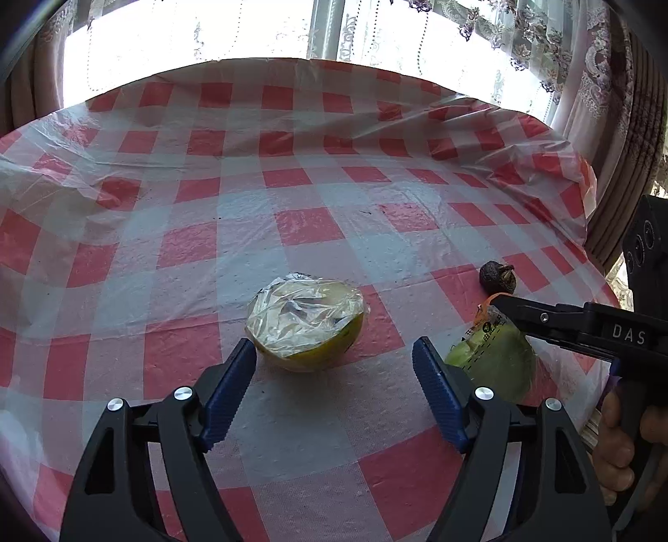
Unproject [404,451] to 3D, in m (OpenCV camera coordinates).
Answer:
(0.037, 0.095, 0.113)

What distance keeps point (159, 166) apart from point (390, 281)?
0.335 meters

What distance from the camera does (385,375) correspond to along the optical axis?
0.145m

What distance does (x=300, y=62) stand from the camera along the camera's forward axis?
1.169 feet

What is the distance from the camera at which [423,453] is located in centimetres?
11.2

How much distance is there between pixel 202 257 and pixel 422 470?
219mm

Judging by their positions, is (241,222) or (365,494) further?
(241,222)

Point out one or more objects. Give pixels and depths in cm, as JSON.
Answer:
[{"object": "red-and-white checked cloth", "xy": [309, 225], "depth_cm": 23.8}, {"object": "plastic bag", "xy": [495, 359], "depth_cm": 11.1}]

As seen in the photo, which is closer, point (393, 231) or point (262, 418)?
point (262, 418)

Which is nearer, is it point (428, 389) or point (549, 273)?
point (428, 389)

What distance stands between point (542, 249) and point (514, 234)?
53 mm

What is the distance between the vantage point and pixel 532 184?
0.371 meters

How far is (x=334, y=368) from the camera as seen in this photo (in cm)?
14.5

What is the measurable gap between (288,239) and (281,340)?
4.90 inches

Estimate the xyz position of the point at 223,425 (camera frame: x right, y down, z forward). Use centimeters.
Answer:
(-3.8, 5.1, 7.2)

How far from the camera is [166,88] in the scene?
0.279 meters

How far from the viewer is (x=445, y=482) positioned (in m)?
0.099

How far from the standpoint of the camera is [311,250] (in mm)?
214
